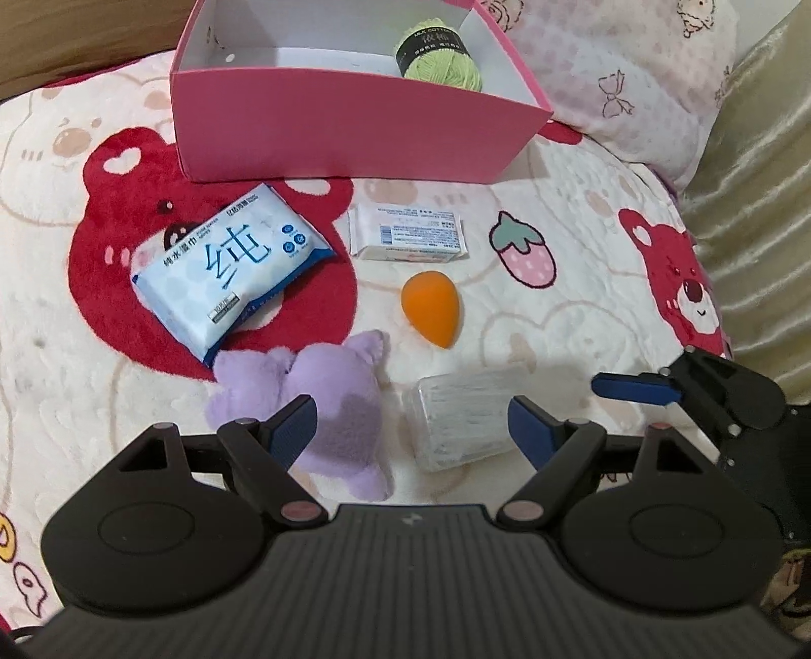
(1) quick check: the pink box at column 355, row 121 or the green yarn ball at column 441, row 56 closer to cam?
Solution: I'd say the pink box.
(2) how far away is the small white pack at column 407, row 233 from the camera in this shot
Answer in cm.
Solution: I'd say 27.8 cm.
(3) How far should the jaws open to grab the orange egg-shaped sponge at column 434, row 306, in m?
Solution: Around 0.052 m, I'd say.
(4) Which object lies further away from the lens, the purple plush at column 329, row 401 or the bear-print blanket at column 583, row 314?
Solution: The bear-print blanket is deeper.
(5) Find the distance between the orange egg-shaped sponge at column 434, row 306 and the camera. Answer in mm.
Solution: Approximately 249 mm.
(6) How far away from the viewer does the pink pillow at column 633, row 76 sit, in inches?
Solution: 14.9 in from the camera.
